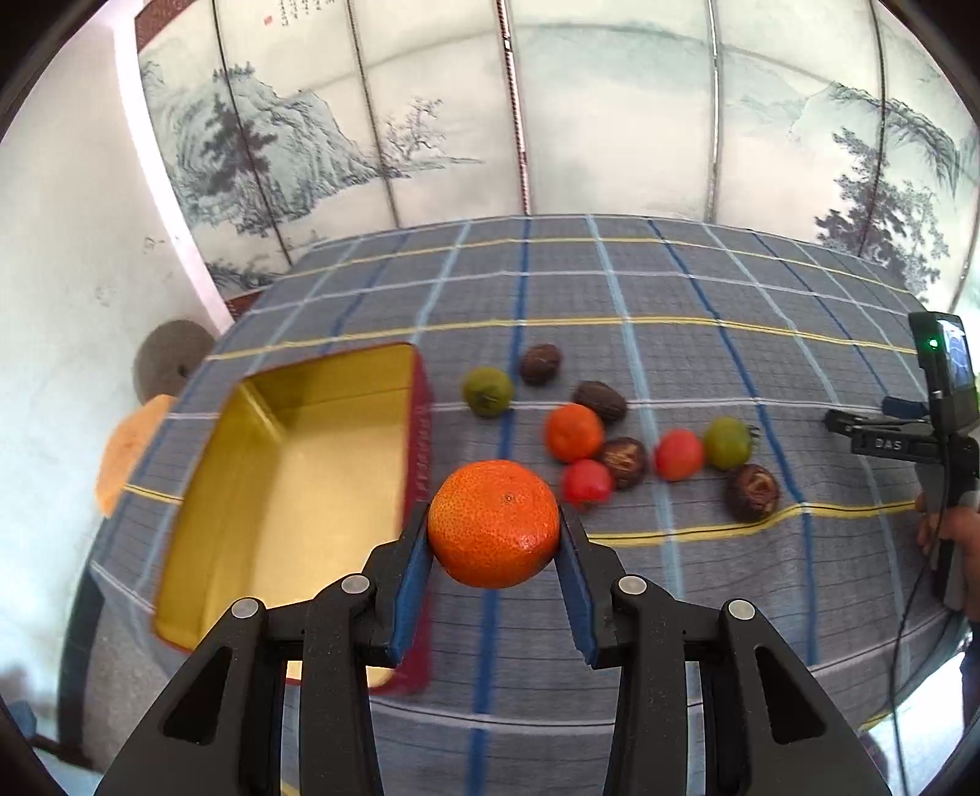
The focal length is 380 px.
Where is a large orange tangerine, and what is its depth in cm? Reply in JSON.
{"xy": [493, 524], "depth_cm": 9.9}
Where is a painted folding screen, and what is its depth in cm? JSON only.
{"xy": [552, 111], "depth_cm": 66.0}
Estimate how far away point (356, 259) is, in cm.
55.0
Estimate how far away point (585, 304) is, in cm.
37.3
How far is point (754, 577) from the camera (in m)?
0.167
